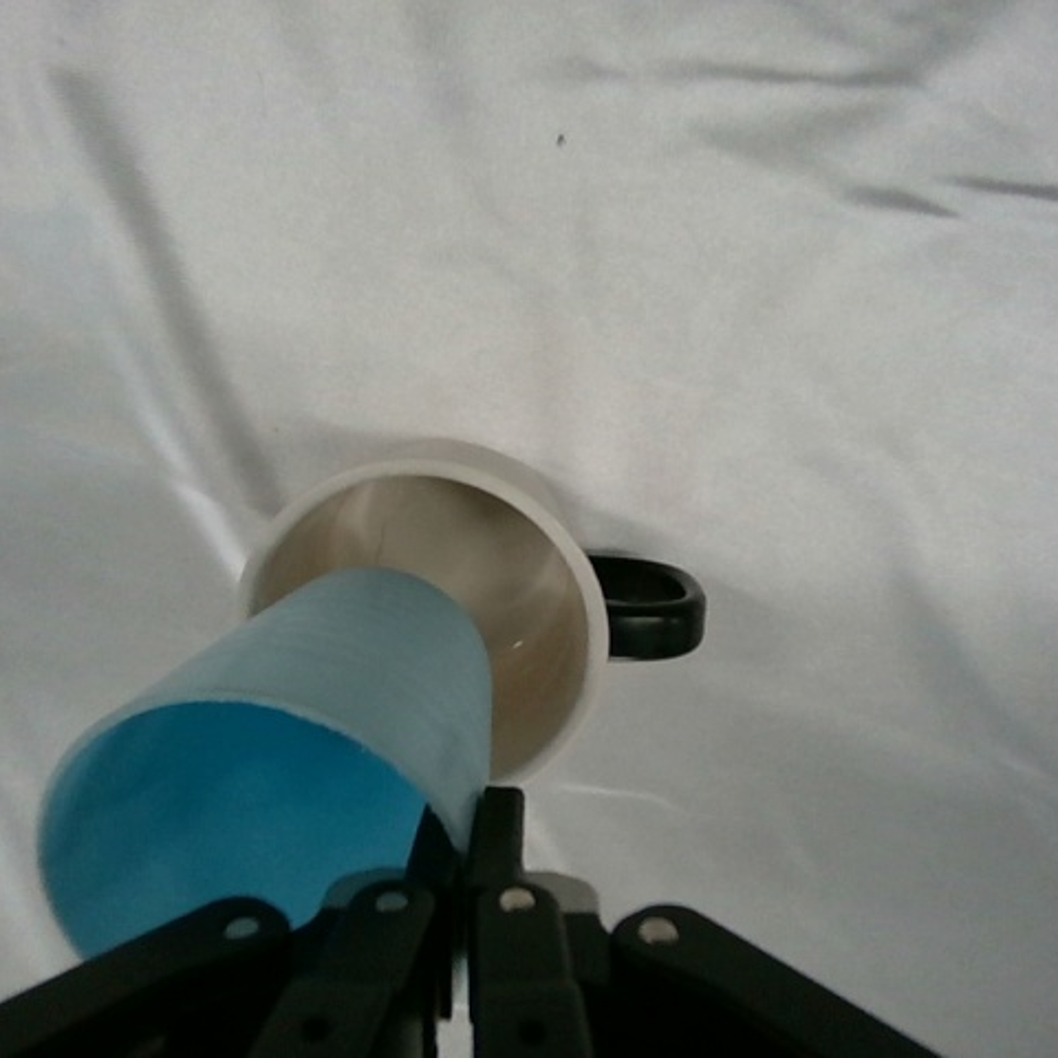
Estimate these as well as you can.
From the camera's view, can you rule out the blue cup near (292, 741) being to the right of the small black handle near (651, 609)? Yes.
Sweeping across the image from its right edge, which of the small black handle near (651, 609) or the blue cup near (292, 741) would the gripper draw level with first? The small black handle.
